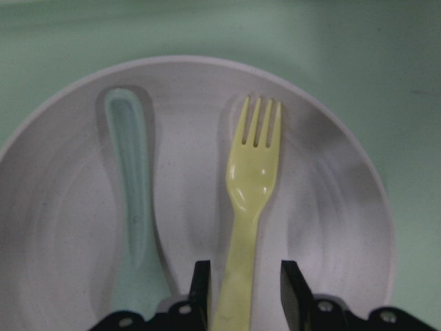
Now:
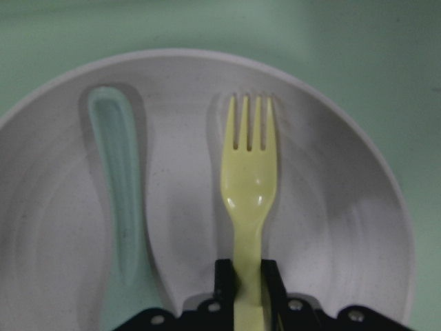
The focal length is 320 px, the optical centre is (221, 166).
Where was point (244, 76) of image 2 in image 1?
[242, 79]
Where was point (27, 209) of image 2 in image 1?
[48, 197]
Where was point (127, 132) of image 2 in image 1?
[138, 129]
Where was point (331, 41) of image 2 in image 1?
[320, 48]
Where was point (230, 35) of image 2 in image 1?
[230, 42]
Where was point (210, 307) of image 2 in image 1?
on the gripper
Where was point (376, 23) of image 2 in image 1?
[361, 31]
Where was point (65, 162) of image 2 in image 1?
[82, 155]
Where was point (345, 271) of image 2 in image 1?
[334, 256]
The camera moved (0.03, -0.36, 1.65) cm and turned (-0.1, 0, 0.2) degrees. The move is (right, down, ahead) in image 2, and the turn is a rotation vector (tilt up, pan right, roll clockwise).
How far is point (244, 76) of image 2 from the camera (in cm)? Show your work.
Same point in image 1: (242, 79)
Lens distortion: small
With the camera's turn undone = (242, 79) rotated by (0.1, 0, -0.2) degrees = (242, 78)
Disparity in x = 242 − 244 = -2 px, too small to triangulate
Depth ≈ 12.7 cm
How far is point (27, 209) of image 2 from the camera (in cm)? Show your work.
Same point in image 1: (48, 197)
Lens distortion: small
With the camera's turn undone = (48, 197) rotated by (0.1, 0, -0.2) degrees = (48, 197)
Disparity in x = 48 − 27 = 21 px
Pixels from centre = 48 − 221 = -173 px
Depth = (focal length × move right − pixels from centre × move ahead) ÷ disparity = (320 × 0.03 − (-173) × 1.65) ÷ 21 = (9.6 − (-285.45)) ÷ 21 = 295.05 ÷ 21 = 14.1 cm
